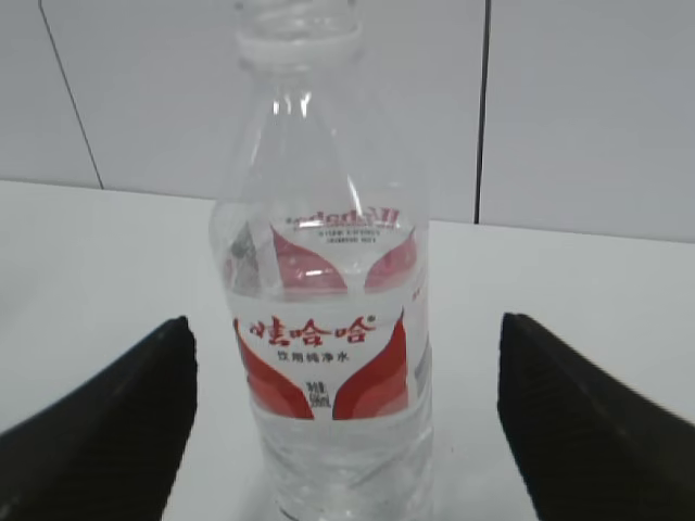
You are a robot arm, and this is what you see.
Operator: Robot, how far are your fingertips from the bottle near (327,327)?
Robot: The straight-line distance between the gripper tips and the bottle near (327,327) is 2.4 cm.
